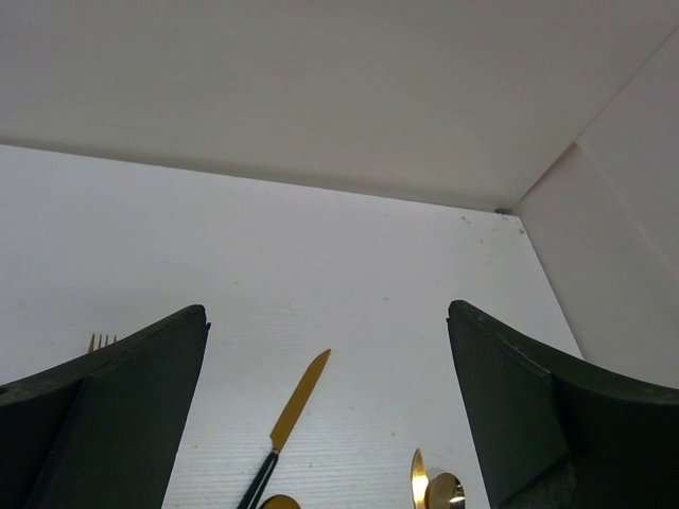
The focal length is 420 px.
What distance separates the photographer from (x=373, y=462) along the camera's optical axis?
0.38 meters

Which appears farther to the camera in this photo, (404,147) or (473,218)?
(473,218)

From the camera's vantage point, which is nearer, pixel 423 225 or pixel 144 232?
pixel 144 232

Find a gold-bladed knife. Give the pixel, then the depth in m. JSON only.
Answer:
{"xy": [292, 407], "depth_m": 0.388}

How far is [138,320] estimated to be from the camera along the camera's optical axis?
395mm

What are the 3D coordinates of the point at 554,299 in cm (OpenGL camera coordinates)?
(29.8, -5.9, -58.3)

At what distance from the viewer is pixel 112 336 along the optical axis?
14.83 inches

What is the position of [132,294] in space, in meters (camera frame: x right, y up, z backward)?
(-0.205, -0.036, -0.408)

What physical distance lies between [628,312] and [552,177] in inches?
8.62

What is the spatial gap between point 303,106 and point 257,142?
7.6cm

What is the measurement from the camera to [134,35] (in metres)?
0.39

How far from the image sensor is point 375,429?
400mm

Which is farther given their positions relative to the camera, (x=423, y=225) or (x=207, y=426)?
(x=423, y=225)

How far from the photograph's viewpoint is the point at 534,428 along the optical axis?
83 mm

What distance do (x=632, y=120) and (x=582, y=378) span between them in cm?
54.6

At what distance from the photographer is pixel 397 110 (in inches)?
19.54

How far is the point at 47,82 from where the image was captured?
16.44 inches

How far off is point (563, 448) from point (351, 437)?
0.35 meters
